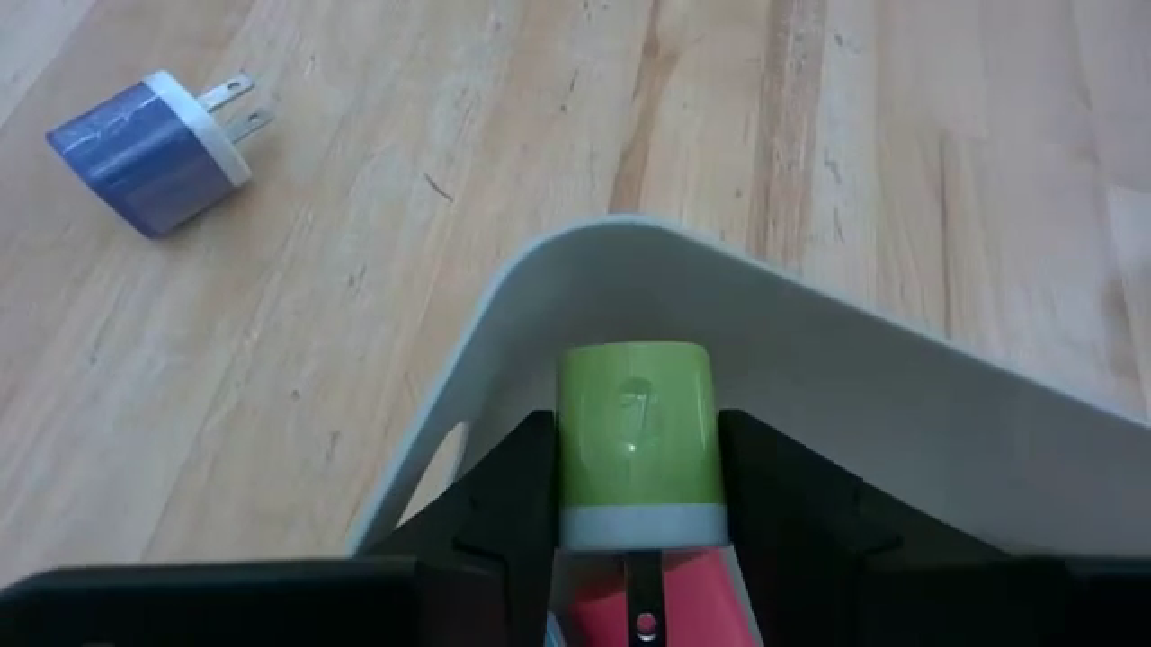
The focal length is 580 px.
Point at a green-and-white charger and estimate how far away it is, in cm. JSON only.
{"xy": [633, 441], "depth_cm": 9.0}
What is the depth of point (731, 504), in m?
0.094
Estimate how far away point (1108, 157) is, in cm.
23.6
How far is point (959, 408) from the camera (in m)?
0.104
